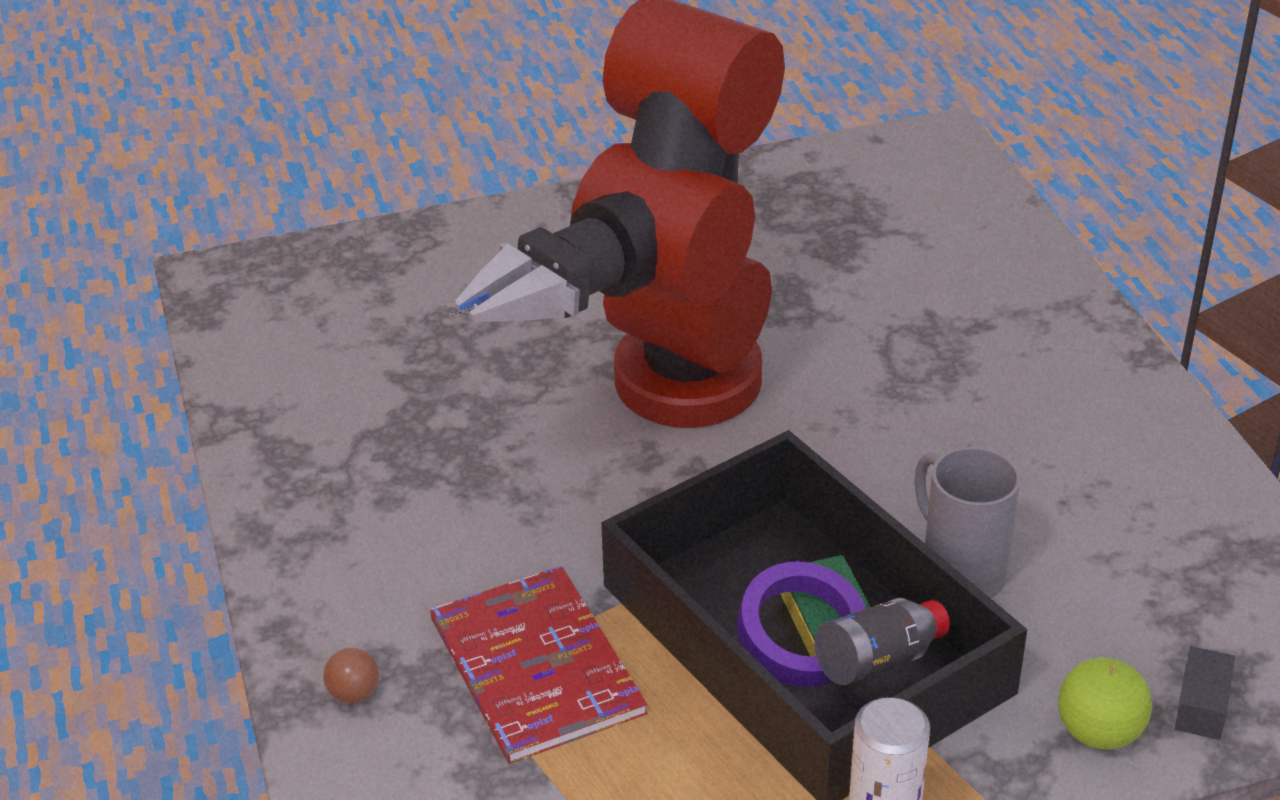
Q1. How far back from the lens is the ball at (351, 675) (m)? Tell me briefly.
A1. 1.61 m.

Q2. Which is more close to camera, the spot at (972, 71) or the bottle at (878, 638)? Tell me briefly.
A2. The bottle at (878, 638), it seems.

Q3. What is the depth value of the block at (1205, 693) (m)? Answer in a sentence.
A3. It's 1.59 m away.

Q4. How far away from the viewer does the spot at (373, 776) sit (m)? Tell me briefly.
A4. Depth: 1.58 m.

Q5. Check which of the spot at (208, 7) and the spot at (791, 735) is farther from the camera. Answer in a sentence.
A5. My answer is the spot at (208, 7).

Q6. Give the 3D distance separating the block at (1205, 693) and the ball at (351, 675). Use m. Tell me briefly.
A6. Somewhere around 0.67 m.

